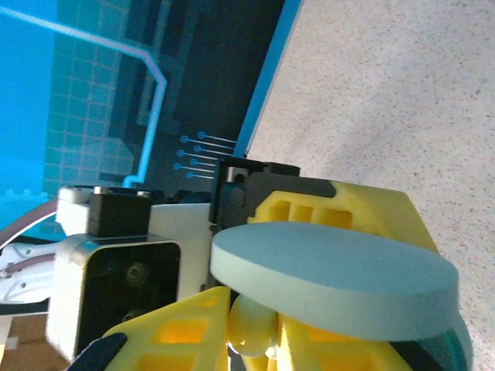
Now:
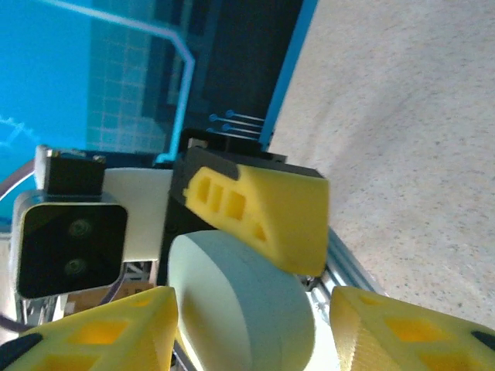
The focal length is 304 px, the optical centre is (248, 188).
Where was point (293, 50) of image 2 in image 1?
[266, 75]
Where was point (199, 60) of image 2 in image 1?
[172, 81]
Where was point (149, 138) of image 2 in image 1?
[116, 160]
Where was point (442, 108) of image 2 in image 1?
[419, 141]
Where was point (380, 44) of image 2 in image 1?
[355, 76]
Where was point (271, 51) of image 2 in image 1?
[243, 75]
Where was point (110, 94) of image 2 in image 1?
[74, 113]
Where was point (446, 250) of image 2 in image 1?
hidden
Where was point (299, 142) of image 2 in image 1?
hidden
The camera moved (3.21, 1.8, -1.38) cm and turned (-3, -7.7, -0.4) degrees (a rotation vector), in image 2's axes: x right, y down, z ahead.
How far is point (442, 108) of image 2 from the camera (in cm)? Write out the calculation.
Match in image 1: (419, 141)
Lens distortion: small
Corrected for the turn = (419, 141) rotated by (3, 7.7, 0.4) degrees = (480, 121)
Parallax in x = 480 - 442 = 38 px
Pixels from centre = 480 - 248 = 232 px
Depth = (focal length * move right - pixels from centre * move ahead) / parallax = (304 * 3.21 - 232 * (-1.38)) / 38 = (975.84 - (-320.16)) / 38 = 1296 / 38 = 34.1 cm
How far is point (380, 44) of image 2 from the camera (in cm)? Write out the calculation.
Match in image 1: (355, 76)
Lens distortion: small
Corrected for the turn = (355, 76) rotated by (3, 7.7, 0.4) degrees = (407, 51)
Parallax in x = 407 - 380 = 27 px
Pixels from centre = 407 - 248 = 159 px
Depth = (focal length * move right - pixels from centre * move ahead) / parallax = (304 * 3.21 - 159 * (-1.38)) / 27 = (975.84 - (-219.42)) / 27 = 1195.26 / 27 = 44.3 cm
